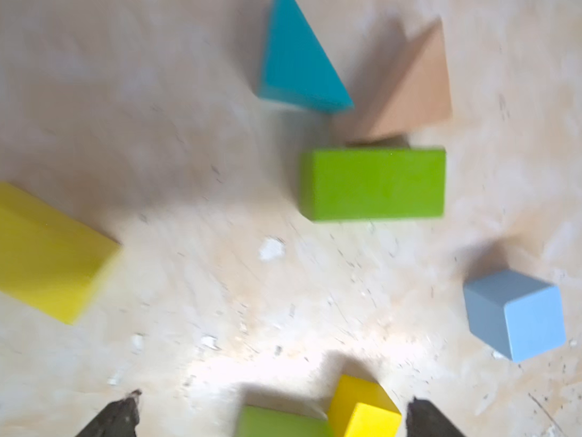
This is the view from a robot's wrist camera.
After mirroring the image left-to-right, would the larger yellow block at pixel (6, 239) sit to the right or left of the yellow cube at pixel (365, 419)?

right

Is the x-value of the green bar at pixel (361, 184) larger than that of the larger yellow block at pixel (6, 239) in the image?

yes

Ranked by vertical place in the image, with rank 1 nearest the top edge, which of the green bar or the yellow cube at pixel (365, 419) has the lower-numbered rank?

the green bar

Scanning the photo from top to bottom, which of the larger yellow block at pixel (6, 239) or the yellow cube at pixel (365, 419) would you reach first?

the larger yellow block

